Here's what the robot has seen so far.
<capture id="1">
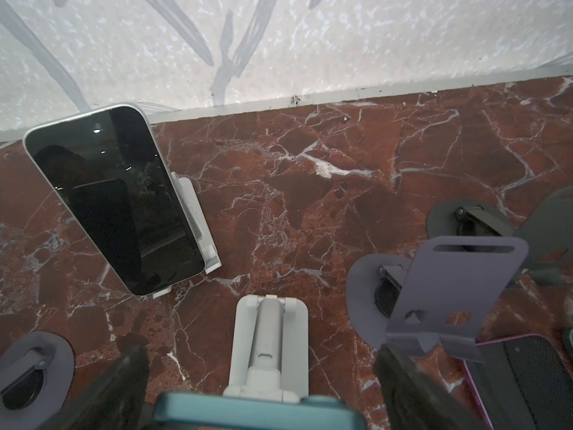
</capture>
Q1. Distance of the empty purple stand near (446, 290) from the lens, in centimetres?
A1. About 16.0 centimetres

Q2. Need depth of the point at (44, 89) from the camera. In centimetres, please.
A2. About 30.7 centimetres

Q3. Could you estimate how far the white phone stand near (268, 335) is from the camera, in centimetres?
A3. About 17.6 centimetres

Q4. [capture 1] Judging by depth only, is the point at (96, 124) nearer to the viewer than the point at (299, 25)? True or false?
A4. True

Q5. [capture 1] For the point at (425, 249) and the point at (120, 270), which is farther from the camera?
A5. The point at (120, 270)

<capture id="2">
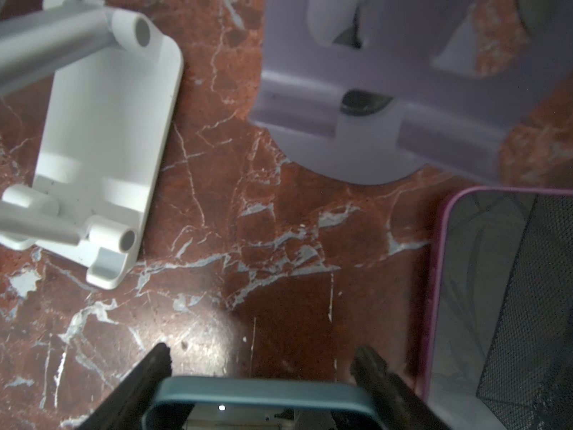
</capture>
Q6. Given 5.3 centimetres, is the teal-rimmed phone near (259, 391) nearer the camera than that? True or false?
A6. False

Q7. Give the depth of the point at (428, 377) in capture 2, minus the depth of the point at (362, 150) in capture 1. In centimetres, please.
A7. -20.5 centimetres

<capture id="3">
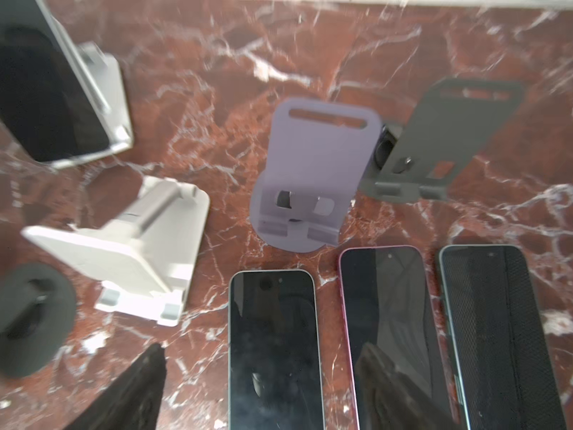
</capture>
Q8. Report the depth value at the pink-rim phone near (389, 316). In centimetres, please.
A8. About 20.7 centimetres

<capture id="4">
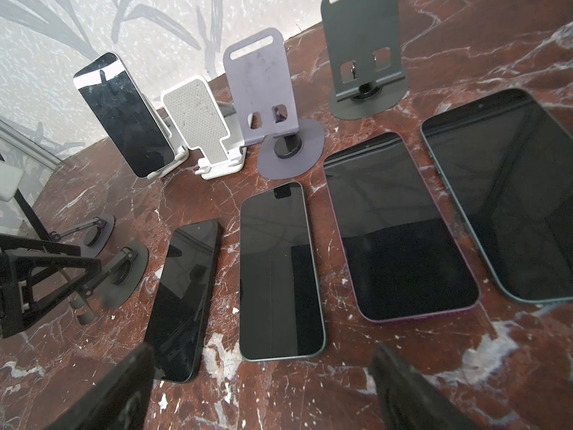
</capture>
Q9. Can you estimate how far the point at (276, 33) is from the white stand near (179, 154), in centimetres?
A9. About 21.4 centimetres

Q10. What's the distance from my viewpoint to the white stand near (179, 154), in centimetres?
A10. About 34.2 centimetres

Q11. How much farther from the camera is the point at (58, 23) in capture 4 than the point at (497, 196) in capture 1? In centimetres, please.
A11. 12.9 centimetres

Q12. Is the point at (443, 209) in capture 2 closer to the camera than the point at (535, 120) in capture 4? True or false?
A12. True

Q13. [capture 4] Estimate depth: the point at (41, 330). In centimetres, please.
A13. About 30.7 centimetres

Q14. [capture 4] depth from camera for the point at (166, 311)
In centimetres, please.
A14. About 23.7 centimetres

